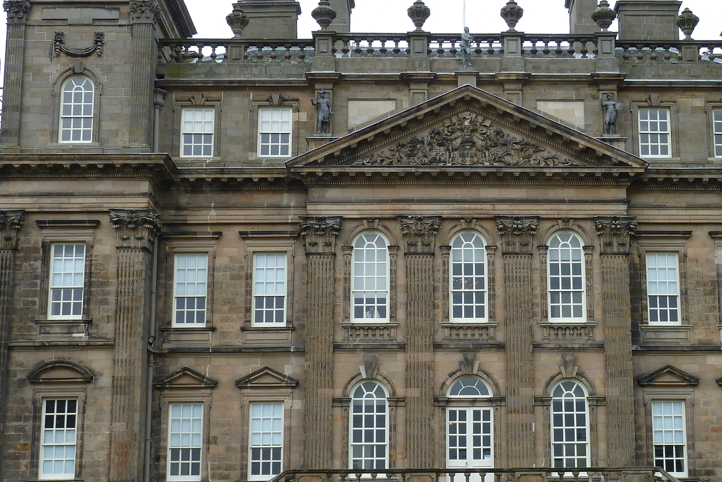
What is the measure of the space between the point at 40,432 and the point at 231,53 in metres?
14.3

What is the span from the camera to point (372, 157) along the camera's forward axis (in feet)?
135

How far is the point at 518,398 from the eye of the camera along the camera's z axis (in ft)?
128

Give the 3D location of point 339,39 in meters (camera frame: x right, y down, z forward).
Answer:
(-0.72, -6.95, 43.13)

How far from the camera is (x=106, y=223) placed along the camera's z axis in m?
40.8

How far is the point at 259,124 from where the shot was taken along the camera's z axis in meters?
42.8

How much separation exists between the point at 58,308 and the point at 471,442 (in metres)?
13.9

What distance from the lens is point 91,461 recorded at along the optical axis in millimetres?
39079

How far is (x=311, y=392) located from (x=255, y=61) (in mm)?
11920

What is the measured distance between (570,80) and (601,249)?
20.0 feet

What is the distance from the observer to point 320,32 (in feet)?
141

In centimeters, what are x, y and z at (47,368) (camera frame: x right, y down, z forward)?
(-979, 401, 3971)

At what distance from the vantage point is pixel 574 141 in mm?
40222

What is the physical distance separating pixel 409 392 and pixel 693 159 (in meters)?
12.7

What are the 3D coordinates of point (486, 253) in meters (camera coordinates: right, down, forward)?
(4.11, 0.41, 40.62)

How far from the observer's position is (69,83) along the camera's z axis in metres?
42.0

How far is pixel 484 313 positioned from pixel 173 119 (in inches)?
493

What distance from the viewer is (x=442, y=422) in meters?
39.4
